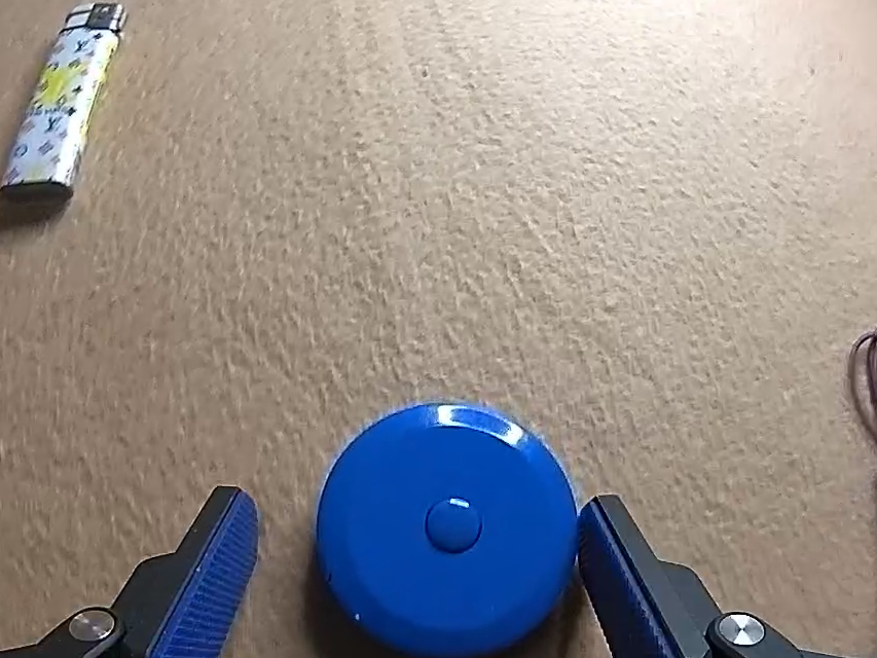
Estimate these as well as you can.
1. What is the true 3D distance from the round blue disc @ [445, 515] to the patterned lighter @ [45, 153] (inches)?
5.4 inches
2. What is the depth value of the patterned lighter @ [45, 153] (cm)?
14.4 centimeters
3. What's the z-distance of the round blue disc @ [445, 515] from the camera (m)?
0.111 meters
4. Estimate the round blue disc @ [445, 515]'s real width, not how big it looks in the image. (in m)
0.048 meters
